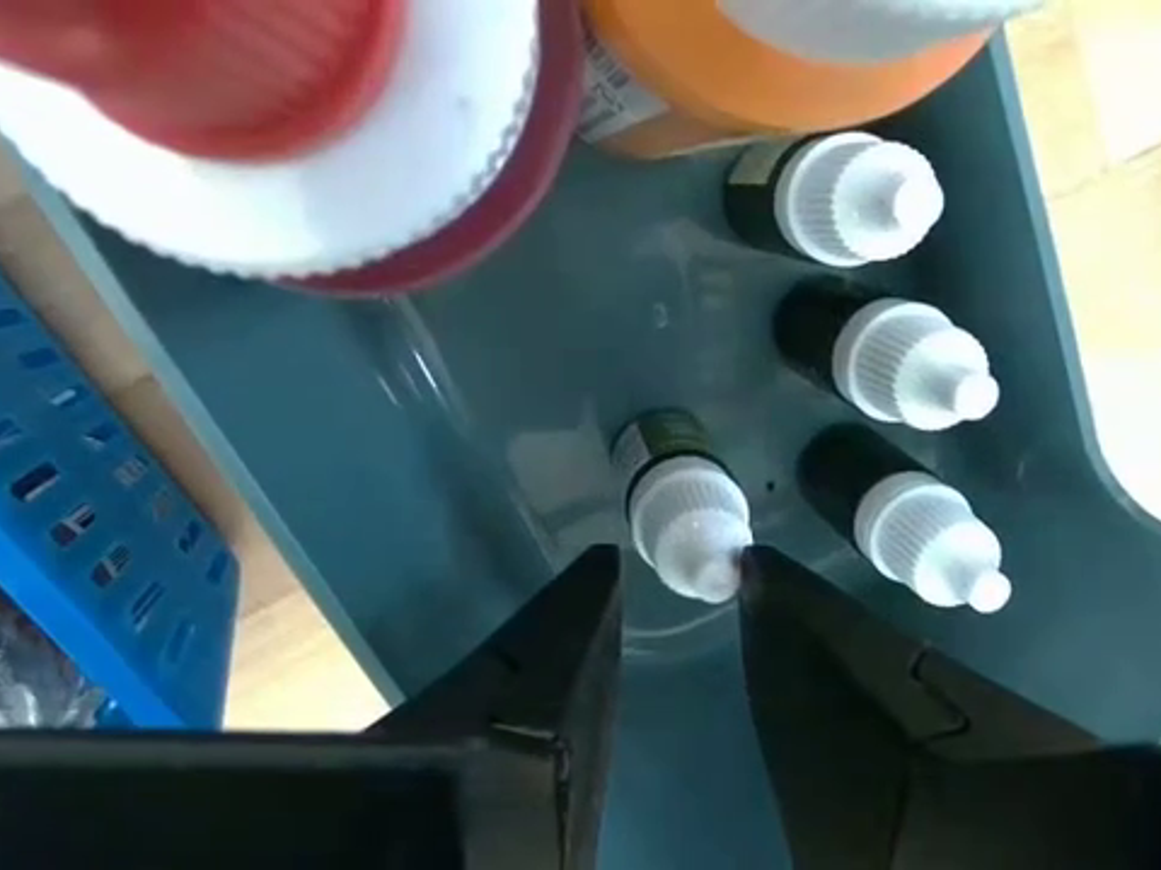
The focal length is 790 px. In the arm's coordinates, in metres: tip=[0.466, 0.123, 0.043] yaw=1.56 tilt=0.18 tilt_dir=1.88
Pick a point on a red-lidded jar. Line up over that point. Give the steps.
Red-lidded jar: at (284, 122)
Spot straight below the gripper: (677, 578)
Error right in the picture ≈ -0.035 m
Error up in the picture ≈ 0.054 m
Picture right, in the arm's axes = (cos(yaw), sin(yaw)) = (cos(1.56), sin(1.56)) = (0.011, 1.000)
Picture up, in the arm's axes = (-sin(yaw), cos(yaw)) = (-1.000, 0.011)
Move = error right × picture right + error up × picture up = -0.035 × (0.011, 1.000) + 0.054 × (-1.000, 0.011) = (-0.054, -0.034) m
Target = tip + move = (0.466, 0.123) + (-0.054, -0.034) = (0.412, 0.089) m
Length of the move = √((-0.054)² + (-0.034)²) = 0.064 m
Lined up to begin with (within 0.02 m)? 0.064 ≥ 0.02, so no
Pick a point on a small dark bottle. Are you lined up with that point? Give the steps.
Small dark bottle: at (666, 455)
Spot straight below the gripper: (677, 578)
Error right in the picture ≈ 0.003 m
Error up in the picture ≈ 0.011 m
Picture right, in the arm's axes = (cos(yaw), sin(yaw)) = (cos(1.56), sin(1.56)) = (0.011, 1.000)
Picture up, in the arm's axes = (-sin(yaw), cos(yaw)) = (-1.000, 0.011)
Move = error right × picture right + error up × picture up = 0.003 × (0.011, 1.000) + 0.011 × (-1.000, 0.011) = (-0.011, 0.003) m
Target = tip + move = (0.466, 0.123) + (-0.011, 0.003) = (0.455, 0.126) m
Length of the move = √((-0.011)² + 0.003²) = 0.011 m
Lined up (within 0.02 m)? 0.011 < 0.02, so yes
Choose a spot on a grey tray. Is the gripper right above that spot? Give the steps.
Grey tray: at (1046, 569)
Spot straight below the gripper: (677, 578)
Error right in the picture ≈ 0.064 m
Error up in the picture ≈ -0.007 m
Picture right, in the arm's axes = (cos(yaw), sin(yaw)) = (cos(1.56), sin(1.56)) = (0.011, 1.000)
Picture up, in the arm's axes = (-sin(yaw), cos(yaw)) = (-1.000, 0.011)
Move = error right × picture right + error up × picture up = 0.064 × (0.011, 1.000) + (-0.007) × (-1.000, 0.011) = (0.008, 0.064) m
Target = tip + move = (0.466, 0.123) + (0.008, 0.064) = (0.474, 0.187) m
Length of the move = √(0.008² + 0.064²) = 0.064 m
Lined up (within 0.02 m)? 0.064 ≥ 0.02, so no
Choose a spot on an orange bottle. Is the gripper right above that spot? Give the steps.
Orange bottle: at (765, 59)
Spot straight below the gripper: (677, 578)
Error right in the picture ≈ -0.006 m, after correcting for the viewing angle (in raw pixels, the point is right of the landing spot)
Error up in the picture ≈ 0.060 m
Picture right, in the arm's axes = (cos(yaw), sin(yaw)) = (cos(1.56), sin(1.56)) = (0.011, 1.000)
Picture up, in the arm's axes = (-sin(yaw), cos(yaw)) = (-1.000, 0.011)
Move = error right × picture right + error up × picture up = -0.006 × (0.011, 1.000) + 0.060 × (-1.000, 0.011) = (-0.060, -0.005) m
Target = tip + move = (0.466, 0.123) + (-0.060, -0.005) = (0.406, 0.118) m
Length of the move = √((-0.060)² + (-0.005)²) = 0.060 m
Lined up (within 0.02 m)? 0.060 ≥ 0.02, so no
